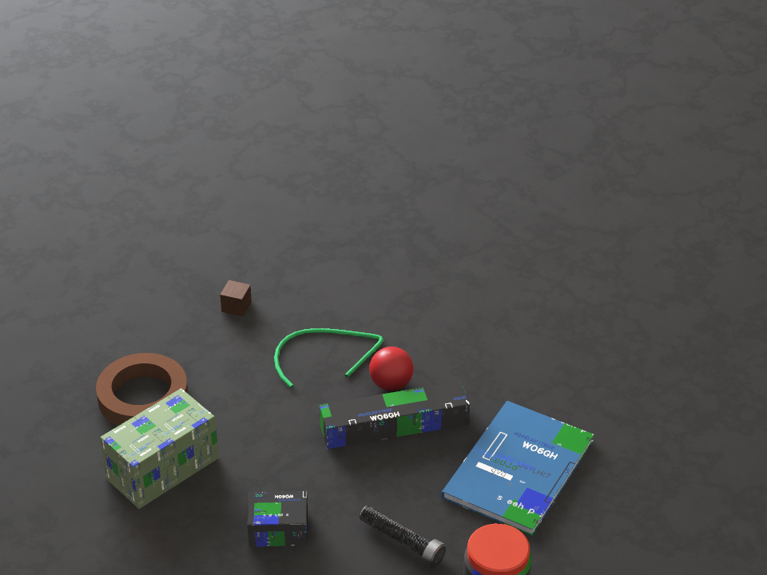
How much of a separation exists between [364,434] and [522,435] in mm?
196

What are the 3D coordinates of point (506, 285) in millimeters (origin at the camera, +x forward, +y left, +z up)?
(2276, -171, 3)

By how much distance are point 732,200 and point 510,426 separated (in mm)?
594

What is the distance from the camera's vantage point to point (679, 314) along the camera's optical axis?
2231 mm

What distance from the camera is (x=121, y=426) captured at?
77.42 inches

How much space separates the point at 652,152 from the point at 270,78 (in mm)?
627

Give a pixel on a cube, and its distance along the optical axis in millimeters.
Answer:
(236, 298), 2207 millimeters

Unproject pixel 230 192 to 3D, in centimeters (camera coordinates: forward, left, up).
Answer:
(243.2, 22.7, 14.0)

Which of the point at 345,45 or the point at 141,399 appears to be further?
the point at 345,45

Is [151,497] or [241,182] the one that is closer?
[151,497]

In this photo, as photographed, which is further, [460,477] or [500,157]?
[500,157]

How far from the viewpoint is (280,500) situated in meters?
1.925

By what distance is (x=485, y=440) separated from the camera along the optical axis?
6.679 feet

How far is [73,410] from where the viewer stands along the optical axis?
6.861 feet

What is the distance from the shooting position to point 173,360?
2126mm

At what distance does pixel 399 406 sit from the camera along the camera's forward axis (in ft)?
6.712

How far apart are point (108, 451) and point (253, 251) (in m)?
0.471

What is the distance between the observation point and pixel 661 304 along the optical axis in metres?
2.246
